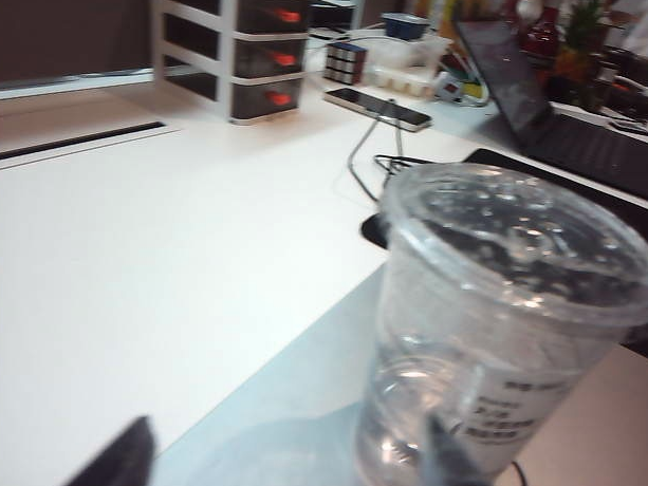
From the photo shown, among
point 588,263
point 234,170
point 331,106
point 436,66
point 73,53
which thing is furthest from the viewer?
point 436,66

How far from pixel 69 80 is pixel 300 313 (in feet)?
1.589

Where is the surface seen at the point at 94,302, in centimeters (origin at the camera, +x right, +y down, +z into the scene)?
(-13.8, 3.6, 29.4)

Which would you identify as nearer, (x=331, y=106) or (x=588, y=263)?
(x=588, y=263)

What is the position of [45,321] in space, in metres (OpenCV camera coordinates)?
(-0.156, 0.044, 0.274)

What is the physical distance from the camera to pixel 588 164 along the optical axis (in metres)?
0.672

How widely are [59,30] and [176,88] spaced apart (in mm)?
143

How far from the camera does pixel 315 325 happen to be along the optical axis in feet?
0.924

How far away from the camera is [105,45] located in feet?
1.904

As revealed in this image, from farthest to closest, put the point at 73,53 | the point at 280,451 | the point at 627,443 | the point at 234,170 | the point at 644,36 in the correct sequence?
the point at 644,36 > the point at 73,53 > the point at 234,170 > the point at 627,443 > the point at 280,451

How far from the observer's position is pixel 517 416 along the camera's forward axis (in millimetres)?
157

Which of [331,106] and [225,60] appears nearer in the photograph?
[225,60]

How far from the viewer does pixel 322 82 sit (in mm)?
845

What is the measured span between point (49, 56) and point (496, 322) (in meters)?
0.580

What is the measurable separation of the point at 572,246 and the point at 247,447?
0.152m

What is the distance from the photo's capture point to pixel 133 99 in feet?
1.946

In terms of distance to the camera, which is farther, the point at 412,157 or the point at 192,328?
the point at 412,157

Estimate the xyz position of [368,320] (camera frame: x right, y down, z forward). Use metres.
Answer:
(0.027, 0.048, 0.294)

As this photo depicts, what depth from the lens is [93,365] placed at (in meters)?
0.255

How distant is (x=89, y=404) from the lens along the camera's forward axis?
0.236m

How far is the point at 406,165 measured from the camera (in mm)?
573

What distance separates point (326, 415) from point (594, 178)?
22.67 inches

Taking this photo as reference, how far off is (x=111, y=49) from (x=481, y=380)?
1.977 feet
